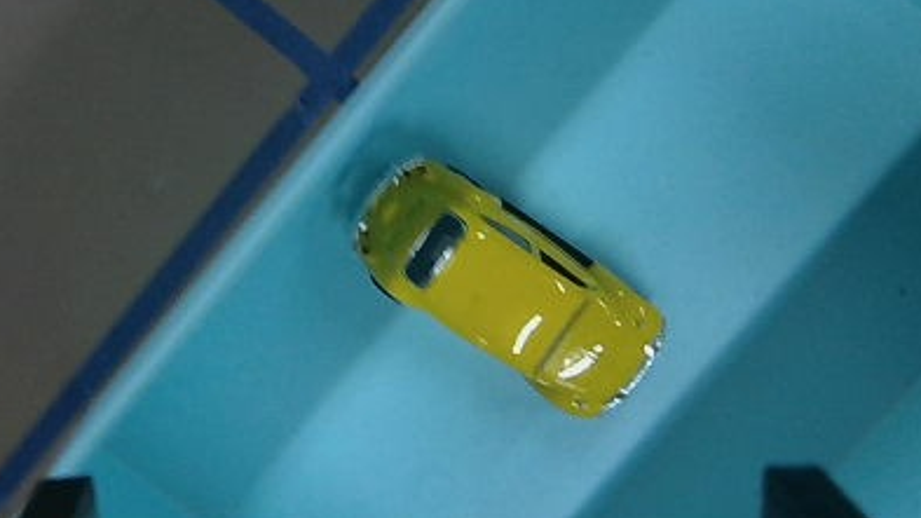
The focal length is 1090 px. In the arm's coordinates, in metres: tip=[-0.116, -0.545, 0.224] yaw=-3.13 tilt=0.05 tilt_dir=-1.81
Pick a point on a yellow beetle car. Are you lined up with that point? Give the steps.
Yellow beetle car: at (460, 254)
Spot straight below the gripper: (374, 238)
Error right in the picture ≈ 0.027 m
Error up in the picture ≈ -0.003 m
Picture right, in the arm's axes = (cos(yaw), sin(yaw)) = (cos(-3.13), sin(-3.13)) = (-1.000, -0.012)
Picture up, in the arm's axes = (-sin(yaw), cos(yaw)) = (0.012, -1.000)
Move = error right * picture right + error up * picture up = 0.027 * (-1.000, -0.012) + (-0.003) * (0.012, -1.000) = (-0.027, 0.003) m
Goal = tip + move = (-0.116, -0.545) + (-0.027, 0.003) = (-0.143, -0.542) m
Length of the move = sqrt((-0.027)^2 + 0.003^2) = 0.027 m
Lined up (within 0.02 m)? 0.027 >= 0.02, so no
